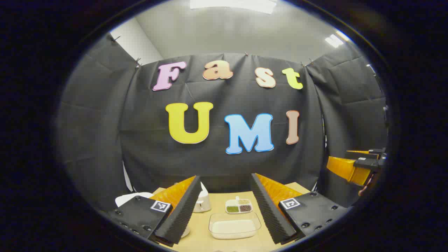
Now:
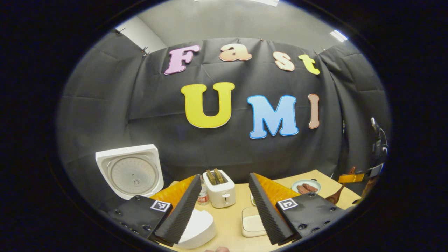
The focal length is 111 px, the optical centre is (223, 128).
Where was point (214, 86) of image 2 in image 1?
[194, 106]
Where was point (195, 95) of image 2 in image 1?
[178, 114]
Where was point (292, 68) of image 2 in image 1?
[272, 84]
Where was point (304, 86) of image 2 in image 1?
[283, 103]
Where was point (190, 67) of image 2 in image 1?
[176, 85]
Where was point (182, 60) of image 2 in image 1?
[169, 77]
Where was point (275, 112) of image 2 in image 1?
[251, 130]
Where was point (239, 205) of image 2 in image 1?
[214, 211]
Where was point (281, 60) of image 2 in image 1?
[262, 77]
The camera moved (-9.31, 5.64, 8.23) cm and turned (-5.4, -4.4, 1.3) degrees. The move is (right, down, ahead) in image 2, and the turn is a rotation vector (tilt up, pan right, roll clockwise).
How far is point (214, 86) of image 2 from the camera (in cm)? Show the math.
In image 1: (194, 106)
Lens distortion: too large to triangulate
Estimated depth ≈ 70.6 cm
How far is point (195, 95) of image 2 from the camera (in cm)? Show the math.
In image 1: (178, 114)
Lens distortion: too large to triangulate
Estimated depth ≈ 70.8 cm
